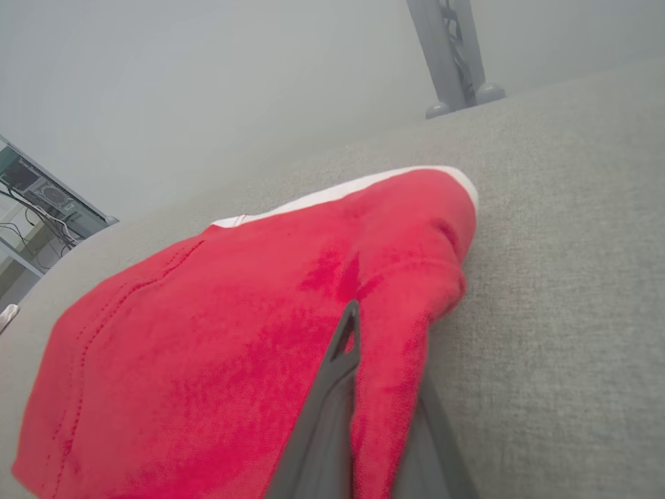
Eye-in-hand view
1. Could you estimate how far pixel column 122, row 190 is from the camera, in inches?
36.7 inches
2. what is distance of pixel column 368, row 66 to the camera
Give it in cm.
51.1 centimetres
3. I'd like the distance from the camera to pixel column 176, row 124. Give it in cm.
70.4 centimetres
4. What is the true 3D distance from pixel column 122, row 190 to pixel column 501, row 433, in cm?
104.2 centimetres
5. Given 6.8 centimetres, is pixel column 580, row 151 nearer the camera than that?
no
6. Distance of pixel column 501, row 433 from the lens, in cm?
10.2 centimetres
